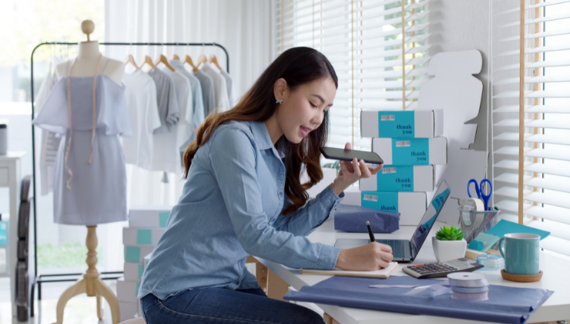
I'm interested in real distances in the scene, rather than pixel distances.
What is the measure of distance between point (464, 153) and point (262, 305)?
960 mm

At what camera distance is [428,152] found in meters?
1.71

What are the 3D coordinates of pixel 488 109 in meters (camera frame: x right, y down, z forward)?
(0.70, -0.18, 1.71)

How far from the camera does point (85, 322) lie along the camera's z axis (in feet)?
8.98

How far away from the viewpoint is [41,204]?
3621 millimetres

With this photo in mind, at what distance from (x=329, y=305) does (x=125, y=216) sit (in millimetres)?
1793

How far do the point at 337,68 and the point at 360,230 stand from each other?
1.32m

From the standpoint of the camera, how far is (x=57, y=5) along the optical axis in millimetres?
3605

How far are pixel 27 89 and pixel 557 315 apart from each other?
11.9ft

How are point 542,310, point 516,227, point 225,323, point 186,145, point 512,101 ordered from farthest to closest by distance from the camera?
point 186,145
point 512,101
point 516,227
point 225,323
point 542,310

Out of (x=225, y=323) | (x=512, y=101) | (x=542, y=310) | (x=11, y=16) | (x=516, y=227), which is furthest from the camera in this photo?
(x=11, y=16)

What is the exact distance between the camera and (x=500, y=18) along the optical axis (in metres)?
1.64

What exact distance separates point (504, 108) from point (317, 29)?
1.48 metres

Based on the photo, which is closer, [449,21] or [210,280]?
[210,280]

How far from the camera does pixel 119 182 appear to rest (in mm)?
2492

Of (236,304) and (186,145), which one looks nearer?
(236,304)

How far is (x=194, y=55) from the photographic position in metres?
3.41

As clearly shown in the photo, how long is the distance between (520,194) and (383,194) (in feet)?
1.43

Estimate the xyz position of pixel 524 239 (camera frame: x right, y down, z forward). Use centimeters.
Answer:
(53, 17, 109)

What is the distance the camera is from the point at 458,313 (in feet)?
2.95

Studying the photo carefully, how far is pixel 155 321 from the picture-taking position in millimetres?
1190

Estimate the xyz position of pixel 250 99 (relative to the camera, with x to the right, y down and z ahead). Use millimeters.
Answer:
(-95, -172, 1379)
